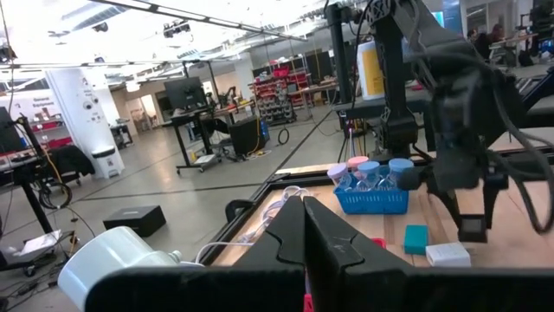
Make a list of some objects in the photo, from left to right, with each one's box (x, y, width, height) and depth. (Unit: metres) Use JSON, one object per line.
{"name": "black computer monitor", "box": [0, 107, 25, 46], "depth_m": 2.910}
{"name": "white lamp", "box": [58, 226, 124, 85], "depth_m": 0.310}
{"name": "white trash bin", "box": [92, 146, 30, 33], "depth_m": 4.857}
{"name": "white lamp", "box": [126, 82, 14, 11], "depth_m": 5.376}
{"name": "black computer monitor", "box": [164, 77, 43, 34], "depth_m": 3.987}
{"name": "standing desk", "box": [171, 108, 41, 67], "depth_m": 4.084}
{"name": "red plastic object", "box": [273, 68, 16, 9], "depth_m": 5.198}
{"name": "clear bottle with lid", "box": [327, 163, 25, 28], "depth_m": 0.587}
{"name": "blue plastic basket", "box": [333, 166, 76, 48], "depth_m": 0.552}
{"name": "clear bottle with lid", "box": [347, 156, 22, 24], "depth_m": 0.602}
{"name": "teal box", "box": [404, 224, 24, 32], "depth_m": 0.449}
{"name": "white box", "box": [426, 242, 45, 25], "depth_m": 0.386}

